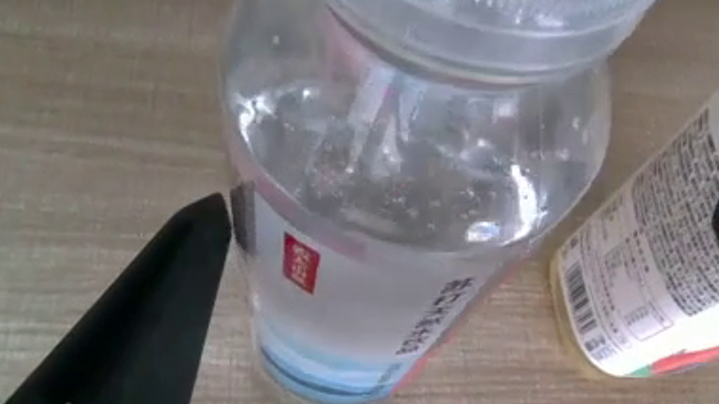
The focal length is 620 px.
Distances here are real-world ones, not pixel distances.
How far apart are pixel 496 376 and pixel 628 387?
2.23 inches

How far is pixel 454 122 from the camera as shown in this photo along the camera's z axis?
2.63 inches

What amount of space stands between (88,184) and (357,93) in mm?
200

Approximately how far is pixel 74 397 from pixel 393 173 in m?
0.048

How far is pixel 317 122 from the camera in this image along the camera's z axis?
0.072 meters

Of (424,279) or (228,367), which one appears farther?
(228,367)

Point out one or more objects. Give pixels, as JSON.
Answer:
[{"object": "clear water bottle", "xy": [405, 169]}]

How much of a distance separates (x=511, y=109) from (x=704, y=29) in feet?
1.112

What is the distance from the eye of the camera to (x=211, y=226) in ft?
0.367

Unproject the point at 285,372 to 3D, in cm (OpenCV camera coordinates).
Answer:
(-1.8, 4.3, 15.6)

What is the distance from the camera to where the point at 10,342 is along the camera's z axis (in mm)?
212

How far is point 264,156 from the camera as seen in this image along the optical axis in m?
0.079

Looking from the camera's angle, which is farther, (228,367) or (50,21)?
(50,21)

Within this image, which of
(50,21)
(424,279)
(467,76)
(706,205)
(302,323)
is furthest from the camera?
(50,21)

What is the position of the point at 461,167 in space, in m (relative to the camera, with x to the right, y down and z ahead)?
(0.012, -0.004, 0.070)

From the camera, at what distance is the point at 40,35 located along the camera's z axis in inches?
10.56

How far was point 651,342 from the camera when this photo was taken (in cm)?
19.0

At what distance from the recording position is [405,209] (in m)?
0.073
